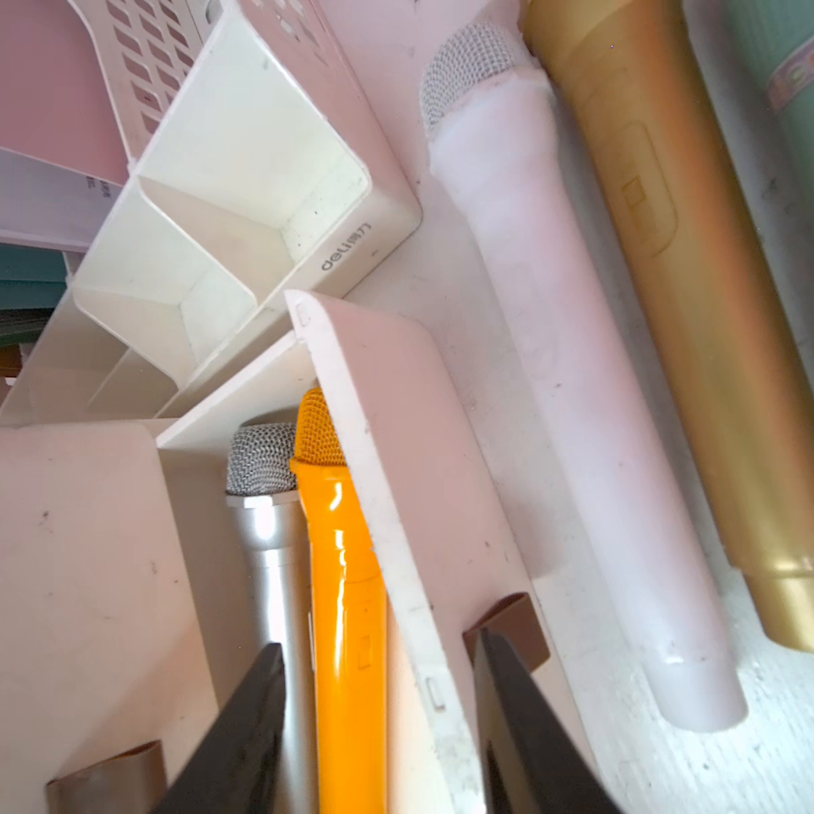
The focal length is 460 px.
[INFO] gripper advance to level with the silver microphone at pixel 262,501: 0.11 m
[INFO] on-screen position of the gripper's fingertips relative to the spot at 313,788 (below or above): above
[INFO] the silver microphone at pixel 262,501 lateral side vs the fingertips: left
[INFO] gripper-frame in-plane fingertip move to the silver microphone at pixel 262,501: left: 0.06 m, down: 0.05 m
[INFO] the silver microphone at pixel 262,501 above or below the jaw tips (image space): above
